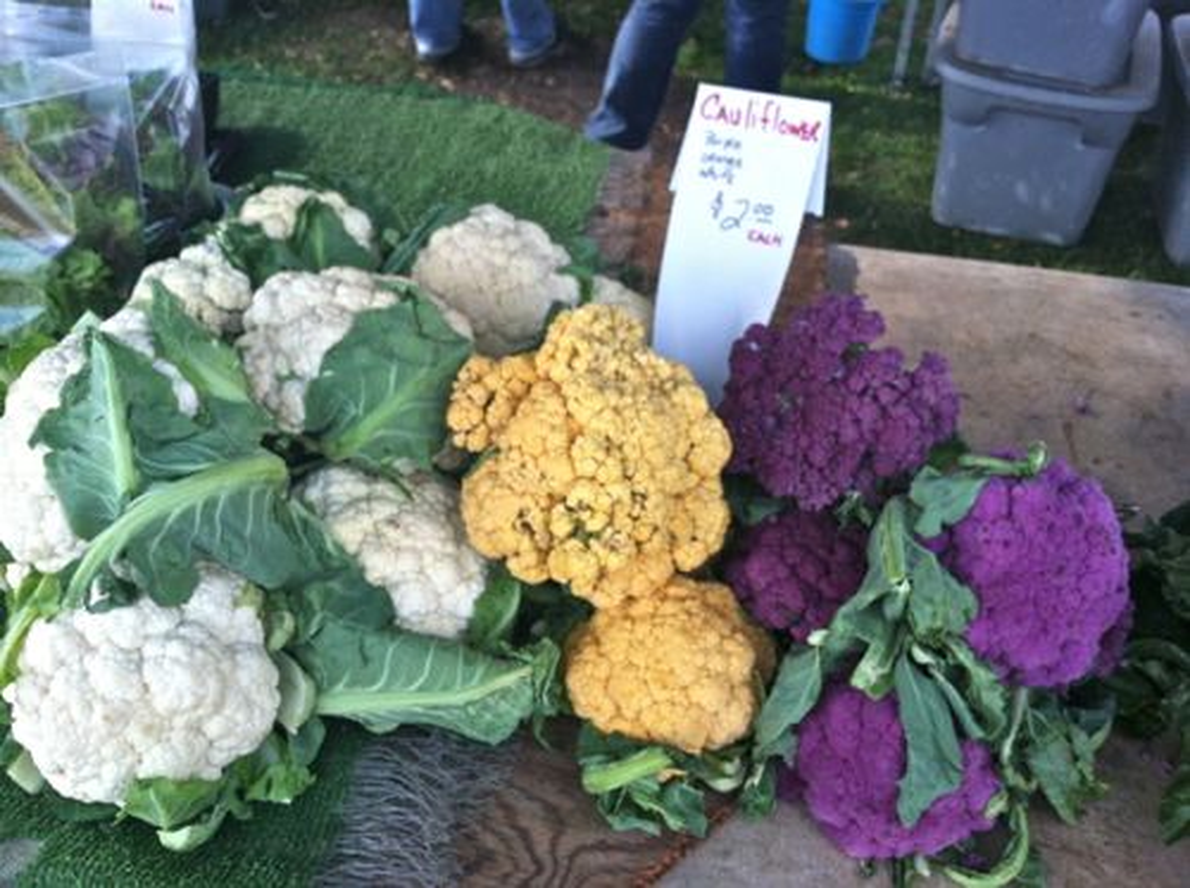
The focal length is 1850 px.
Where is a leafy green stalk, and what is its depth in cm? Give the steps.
Position in the image: (422, 682)
Endpoints: (298, 660), (539, 696)
Apparent span = √((539 - 298)² + (696 - 660)²) = 244 px
Actual span ≈ 14.4 cm
Distance from the camera = focal length × actual span / apparent span = 1850 × 14.4 / 244 = 109.2 cm
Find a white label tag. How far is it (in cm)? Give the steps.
Position in the image: (736, 220)
Endpoints: (691, 367), (774, 96)
Apparent span = √((774 - 691)² + (367 - 96)²) = 283 px
Actual span ≈ 18.8 cm
Distance from the camera = focal length × actual span / apparent span = 1850 × 18.8 / 283 = 122.9 cm
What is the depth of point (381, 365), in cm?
110.7
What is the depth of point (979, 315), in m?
1.526
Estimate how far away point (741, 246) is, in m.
1.239
